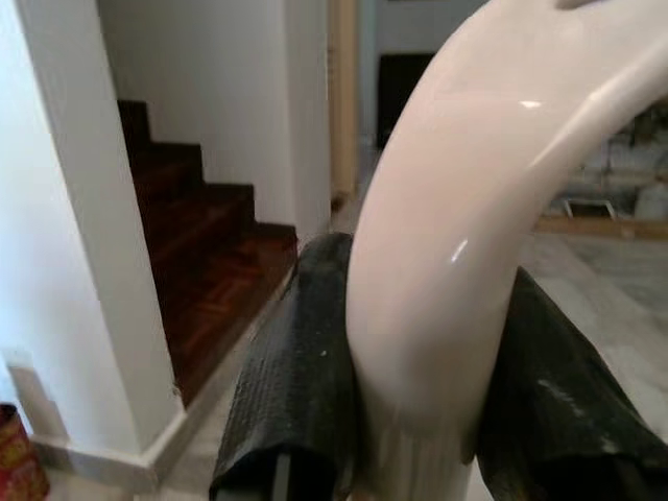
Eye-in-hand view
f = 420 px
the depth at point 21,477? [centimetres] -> 84.5
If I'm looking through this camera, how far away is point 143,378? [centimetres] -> 86.2
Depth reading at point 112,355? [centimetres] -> 78.2
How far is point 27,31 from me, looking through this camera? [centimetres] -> 58.4
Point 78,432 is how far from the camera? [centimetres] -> 90.1
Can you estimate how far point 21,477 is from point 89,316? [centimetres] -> 39.3
